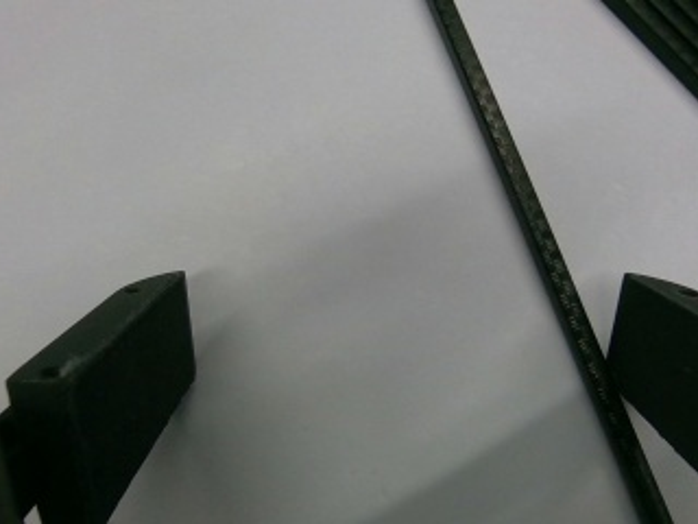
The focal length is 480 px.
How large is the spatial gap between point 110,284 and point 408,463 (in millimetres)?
81

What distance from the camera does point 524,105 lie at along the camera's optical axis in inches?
4.85

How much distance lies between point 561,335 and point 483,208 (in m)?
0.035

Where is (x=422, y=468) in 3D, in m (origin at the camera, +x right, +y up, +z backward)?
(0.016, -0.044, -0.101)

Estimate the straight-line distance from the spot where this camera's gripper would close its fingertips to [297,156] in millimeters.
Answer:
43

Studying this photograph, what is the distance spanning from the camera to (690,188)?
4.52 inches

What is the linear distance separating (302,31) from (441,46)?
39 millimetres

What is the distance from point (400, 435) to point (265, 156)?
2.96 inches

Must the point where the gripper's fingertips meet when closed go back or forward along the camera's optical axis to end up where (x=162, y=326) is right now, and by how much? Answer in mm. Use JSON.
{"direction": "back", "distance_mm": 35}

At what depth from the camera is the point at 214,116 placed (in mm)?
126

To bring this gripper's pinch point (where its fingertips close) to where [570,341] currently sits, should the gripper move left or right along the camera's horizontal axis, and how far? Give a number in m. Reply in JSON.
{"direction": "right", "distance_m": 0.038}

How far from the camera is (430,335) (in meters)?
0.108

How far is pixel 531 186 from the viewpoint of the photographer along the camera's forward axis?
0.116 meters

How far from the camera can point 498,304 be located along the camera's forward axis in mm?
109

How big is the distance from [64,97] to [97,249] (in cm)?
4.6

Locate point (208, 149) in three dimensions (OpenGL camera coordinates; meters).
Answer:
(-0.036, 0.029, -0.123)

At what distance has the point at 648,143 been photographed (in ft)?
0.391

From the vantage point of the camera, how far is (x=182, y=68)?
0.429ft

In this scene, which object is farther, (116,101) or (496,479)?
(116,101)

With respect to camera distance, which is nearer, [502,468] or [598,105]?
[502,468]

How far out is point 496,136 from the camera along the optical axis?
0.121 m

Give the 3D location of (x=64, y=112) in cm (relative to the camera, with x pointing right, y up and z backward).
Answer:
(-7.7, 4.0, -12.8)

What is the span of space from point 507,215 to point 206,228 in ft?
0.243

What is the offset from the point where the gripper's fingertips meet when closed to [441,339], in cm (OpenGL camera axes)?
(0.9, -1.0, 0.6)

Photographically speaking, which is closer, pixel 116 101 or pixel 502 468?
pixel 502 468
